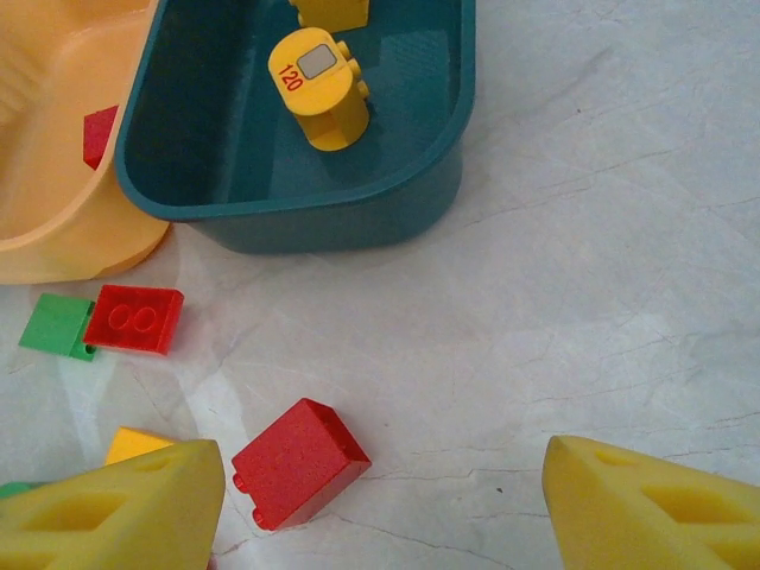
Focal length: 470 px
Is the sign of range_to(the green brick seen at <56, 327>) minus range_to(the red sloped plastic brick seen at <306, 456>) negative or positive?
Positive

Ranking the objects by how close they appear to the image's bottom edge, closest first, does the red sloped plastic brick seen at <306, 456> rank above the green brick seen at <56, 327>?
Yes

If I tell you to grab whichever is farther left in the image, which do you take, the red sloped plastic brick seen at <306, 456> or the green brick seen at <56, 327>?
The green brick

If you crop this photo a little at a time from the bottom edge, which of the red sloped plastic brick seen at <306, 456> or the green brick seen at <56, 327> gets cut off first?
The red sloped plastic brick

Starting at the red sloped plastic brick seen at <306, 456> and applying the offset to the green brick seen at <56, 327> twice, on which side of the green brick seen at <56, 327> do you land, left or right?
Left

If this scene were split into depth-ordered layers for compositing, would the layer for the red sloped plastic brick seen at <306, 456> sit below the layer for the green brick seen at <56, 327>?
No

